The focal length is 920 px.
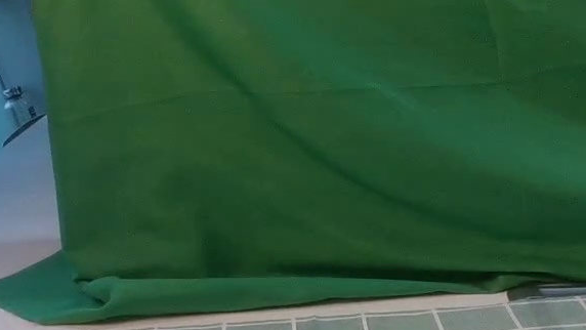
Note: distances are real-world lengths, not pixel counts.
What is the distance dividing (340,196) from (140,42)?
0.599 ft

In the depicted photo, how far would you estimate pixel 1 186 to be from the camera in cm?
107.3

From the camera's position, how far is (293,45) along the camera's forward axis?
65.7 centimetres

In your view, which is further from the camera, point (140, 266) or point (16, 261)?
point (16, 261)

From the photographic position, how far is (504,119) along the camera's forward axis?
0.668m

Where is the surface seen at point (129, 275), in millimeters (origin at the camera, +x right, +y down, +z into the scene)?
(-126, 85, 705)

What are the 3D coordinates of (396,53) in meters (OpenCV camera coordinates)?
(0.072, -0.077, 0.660)

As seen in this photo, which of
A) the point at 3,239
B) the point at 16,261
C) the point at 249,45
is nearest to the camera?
the point at 249,45

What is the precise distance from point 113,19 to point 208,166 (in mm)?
124

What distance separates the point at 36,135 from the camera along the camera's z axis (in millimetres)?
1339

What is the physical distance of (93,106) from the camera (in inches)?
26.78

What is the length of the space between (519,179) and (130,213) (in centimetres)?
28.6

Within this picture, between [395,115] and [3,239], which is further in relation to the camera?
[3,239]

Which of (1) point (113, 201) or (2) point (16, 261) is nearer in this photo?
(1) point (113, 201)

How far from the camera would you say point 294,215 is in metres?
0.688

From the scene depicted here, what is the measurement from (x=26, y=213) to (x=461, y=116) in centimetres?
50.5

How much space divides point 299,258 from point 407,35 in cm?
18.1

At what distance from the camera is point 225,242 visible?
69.9 centimetres

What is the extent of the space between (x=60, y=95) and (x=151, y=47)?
81 mm

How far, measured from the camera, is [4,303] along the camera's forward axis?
71.8 centimetres

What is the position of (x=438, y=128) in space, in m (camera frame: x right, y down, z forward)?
(0.103, -0.025, 0.666)

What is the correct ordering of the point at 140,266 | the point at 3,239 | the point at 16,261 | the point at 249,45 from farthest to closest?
1. the point at 3,239
2. the point at 16,261
3. the point at 140,266
4. the point at 249,45

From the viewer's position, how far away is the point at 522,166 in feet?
2.187
